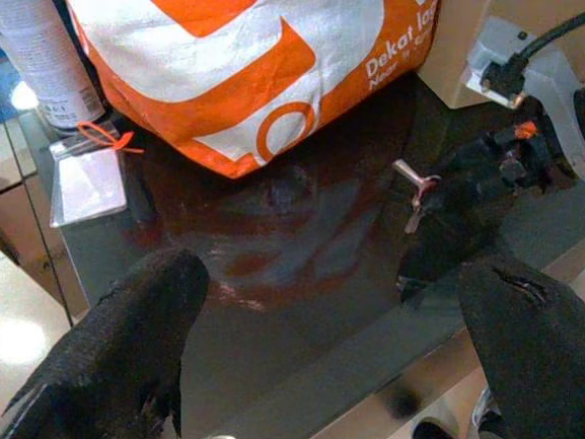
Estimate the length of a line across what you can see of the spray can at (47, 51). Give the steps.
True span ~ 5.5 cm
Edges: (18, 70), (70, 38)
Span in the image = sqrt((70 - 18)**2 + (70 - 38)**2) = 61 px
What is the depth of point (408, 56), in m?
0.388
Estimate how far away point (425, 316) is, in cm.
30.3
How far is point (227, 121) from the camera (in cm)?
32.2
